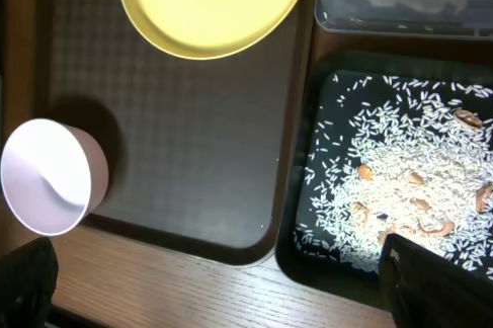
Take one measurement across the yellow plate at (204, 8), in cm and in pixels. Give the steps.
Actual size ≈ 15.4 cm
Opposite edges: (127, 11), (289, 11)
Apparent size = 289 - 127 = 162 px
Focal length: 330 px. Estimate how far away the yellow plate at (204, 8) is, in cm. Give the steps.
Depth = focal length * actual size / apparent size = 330 * 15.4 / 162 = 31.4 cm
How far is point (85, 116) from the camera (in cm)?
36.5
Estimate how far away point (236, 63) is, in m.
0.304
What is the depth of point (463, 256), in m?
0.254
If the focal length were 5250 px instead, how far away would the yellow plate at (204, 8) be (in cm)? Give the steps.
Depth = focal length * actual size / apparent size = 5250 * 15.4 / 162 = 499.1 cm
